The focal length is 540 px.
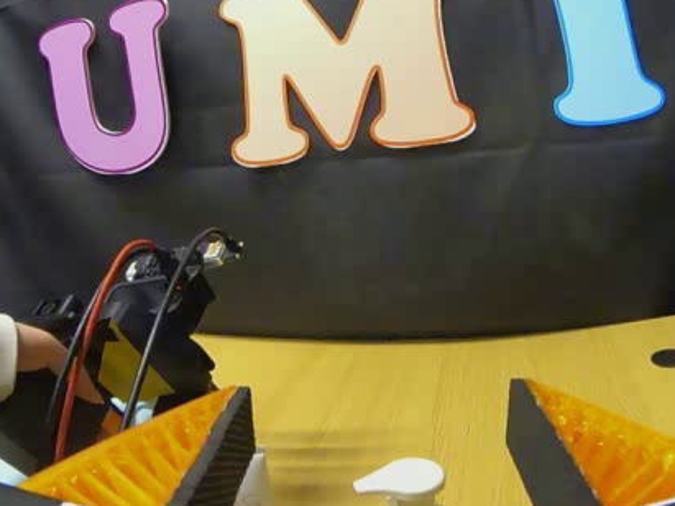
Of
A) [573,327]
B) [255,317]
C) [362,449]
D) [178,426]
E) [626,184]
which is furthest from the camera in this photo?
[255,317]

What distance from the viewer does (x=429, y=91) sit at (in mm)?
718

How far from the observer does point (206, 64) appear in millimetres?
770

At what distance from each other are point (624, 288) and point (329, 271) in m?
0.483

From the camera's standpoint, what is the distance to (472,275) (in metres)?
0.794

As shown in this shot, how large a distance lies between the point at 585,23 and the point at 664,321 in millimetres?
558

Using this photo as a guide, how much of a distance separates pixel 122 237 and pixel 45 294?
27.9 cm

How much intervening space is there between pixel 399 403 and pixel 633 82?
0.625 meters

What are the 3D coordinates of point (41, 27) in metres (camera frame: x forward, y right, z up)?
(0.804, -0.595, 0.462)

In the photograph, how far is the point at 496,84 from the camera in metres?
0.695

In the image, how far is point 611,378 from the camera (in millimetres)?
628

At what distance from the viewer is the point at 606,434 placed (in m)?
0.112

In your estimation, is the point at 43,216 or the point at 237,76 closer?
the point at 237,76

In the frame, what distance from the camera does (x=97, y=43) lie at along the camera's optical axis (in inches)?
31.10

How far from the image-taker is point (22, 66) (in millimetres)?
835

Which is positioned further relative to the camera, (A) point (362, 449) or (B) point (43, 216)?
(B) point (43, 216)

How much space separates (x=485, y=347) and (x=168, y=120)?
0.660 metres

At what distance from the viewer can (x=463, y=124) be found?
721 millimetres

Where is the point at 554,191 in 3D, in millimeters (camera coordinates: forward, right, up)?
(720, 322, 96)

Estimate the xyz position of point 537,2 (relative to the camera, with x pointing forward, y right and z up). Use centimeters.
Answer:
(64.6, 29.9, 41.5)

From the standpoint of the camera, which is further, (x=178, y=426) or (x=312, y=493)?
(x=312, y=493)

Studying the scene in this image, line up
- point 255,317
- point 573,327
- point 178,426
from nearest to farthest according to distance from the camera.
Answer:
point 178,426, point 573,327, point 255,317

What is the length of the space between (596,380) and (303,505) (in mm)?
424
